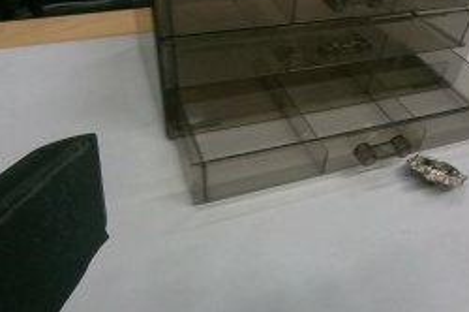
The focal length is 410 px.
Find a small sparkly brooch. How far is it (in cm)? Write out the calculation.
Location: (436, 171)
Endpoints: (405, 163), (465, 181)
Apparent span = √((465 - 405)² + (181 - 163)²) = 63 px
Physical span ≈ 3.6 cm
Distance = focal length × physical span / apparent span = 410 × 3.6 / 63 = 23.4 cm
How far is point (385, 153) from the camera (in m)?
0.246
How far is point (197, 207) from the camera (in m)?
0.228
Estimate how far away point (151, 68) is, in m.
0.287
